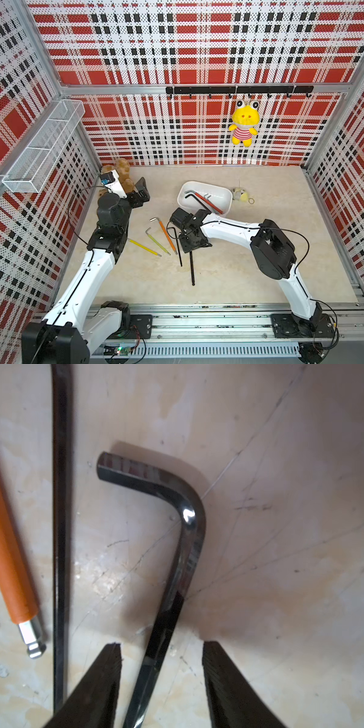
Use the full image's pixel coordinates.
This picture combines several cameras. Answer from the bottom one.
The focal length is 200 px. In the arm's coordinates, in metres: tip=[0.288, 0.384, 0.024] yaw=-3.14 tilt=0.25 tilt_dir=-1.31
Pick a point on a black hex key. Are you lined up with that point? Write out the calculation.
Black hex key: pixel (194, 528)
Going straight down, the gripper lands at: (159, 651)
Error right in the picture ≈ 0.013 m
Error up in the picture ≈ 0.058 m
Picture right, in the arm's axes = (cos(yaw), sin(yaw)) = (cos(-3.14), sin(-3.14)) = (-1.000, -0.002)
Picture up, in the arm's axes = (-sin(yaw), cos(yaw)) = (0.002, -1.000)
Move = error right × picture right + error up × picture up = 0.013 × (-1.000, -0.002) + 0.058 × (0.002, -1.000) = (-0.013, -0.058) m
Goal = tip + move = (0.288, 0.384) + (-0.013, -0.058) = (0.275, 0.326) m
Distance to move = √((-0.013)² + (-0.058)²) = 0.059 m
Lined up (within 0.02 m)? 0.059 ≥ 0.02, so no
